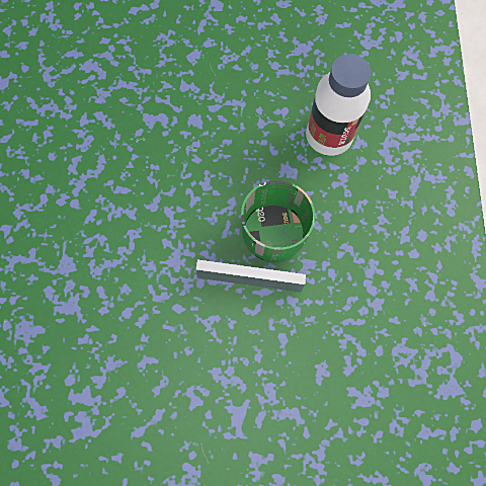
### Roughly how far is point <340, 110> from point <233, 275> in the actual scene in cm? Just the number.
15.4

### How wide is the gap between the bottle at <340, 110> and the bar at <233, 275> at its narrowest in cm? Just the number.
12.0

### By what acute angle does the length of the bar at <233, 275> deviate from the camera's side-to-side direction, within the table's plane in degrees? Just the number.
8

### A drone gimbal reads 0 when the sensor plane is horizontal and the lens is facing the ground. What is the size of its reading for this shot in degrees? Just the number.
19

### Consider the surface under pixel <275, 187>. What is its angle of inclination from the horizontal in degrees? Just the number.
88

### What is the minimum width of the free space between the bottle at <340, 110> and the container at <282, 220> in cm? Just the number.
5.9

